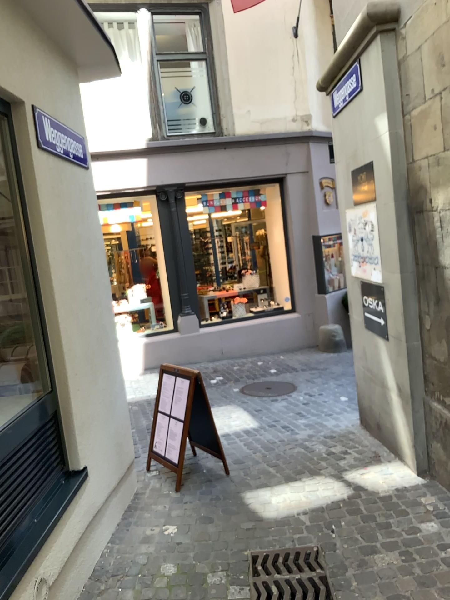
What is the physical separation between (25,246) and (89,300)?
687mm

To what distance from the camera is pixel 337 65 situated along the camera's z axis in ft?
12.2

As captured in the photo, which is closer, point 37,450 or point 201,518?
point 37,450

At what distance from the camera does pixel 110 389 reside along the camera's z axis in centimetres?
337

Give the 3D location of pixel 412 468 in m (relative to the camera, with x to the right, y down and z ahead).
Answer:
(1.29, 1.18, 3.47)

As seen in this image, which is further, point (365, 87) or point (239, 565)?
point (365, 87)

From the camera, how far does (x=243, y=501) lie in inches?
130

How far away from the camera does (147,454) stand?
3.94 meters

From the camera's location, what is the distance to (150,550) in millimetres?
2789

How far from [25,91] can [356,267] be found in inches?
105

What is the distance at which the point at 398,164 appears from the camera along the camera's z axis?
3100 millimetres

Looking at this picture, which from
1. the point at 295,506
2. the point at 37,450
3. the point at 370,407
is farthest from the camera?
the point at 370,407

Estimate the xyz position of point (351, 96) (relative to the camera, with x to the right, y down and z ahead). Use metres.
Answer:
(0.95, -1.52, 3.79)

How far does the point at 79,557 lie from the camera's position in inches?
97.5

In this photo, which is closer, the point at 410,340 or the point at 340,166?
the point at 410,340

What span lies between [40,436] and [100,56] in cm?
236

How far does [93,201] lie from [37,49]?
40.7 inches

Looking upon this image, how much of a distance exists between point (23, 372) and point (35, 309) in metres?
0.36

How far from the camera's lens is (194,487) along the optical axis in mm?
3566

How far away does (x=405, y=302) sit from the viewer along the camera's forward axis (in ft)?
10.8

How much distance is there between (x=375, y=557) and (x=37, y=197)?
2.46 meters

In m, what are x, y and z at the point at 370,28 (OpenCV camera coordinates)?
(0.93, -1.73, 3.23)

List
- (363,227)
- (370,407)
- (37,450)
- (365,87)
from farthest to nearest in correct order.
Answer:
1. (370,407)
2. (363,227)
3. (365,87)
4. (37,450)
